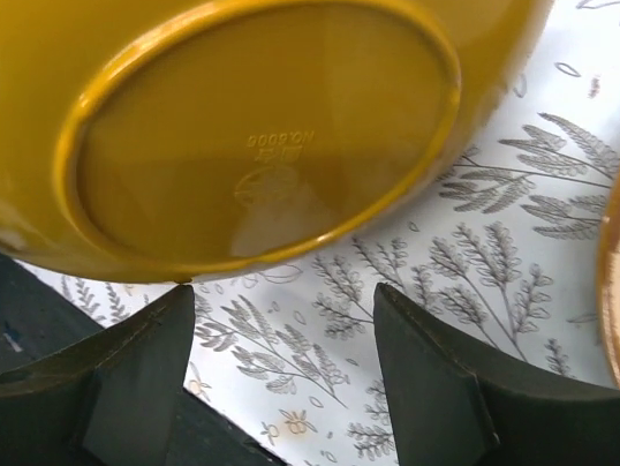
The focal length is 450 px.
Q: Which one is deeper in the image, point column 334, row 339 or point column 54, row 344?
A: point column 54, row 344
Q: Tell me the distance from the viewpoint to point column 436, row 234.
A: 16.2 centimetres
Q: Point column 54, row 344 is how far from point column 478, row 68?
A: 32.7 centimetres
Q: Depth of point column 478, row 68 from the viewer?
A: 9.6 centimetres
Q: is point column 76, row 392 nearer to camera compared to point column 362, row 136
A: yes
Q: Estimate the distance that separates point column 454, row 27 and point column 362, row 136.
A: 2.7 centimetres
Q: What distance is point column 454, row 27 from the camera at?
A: 8.4 centimetres
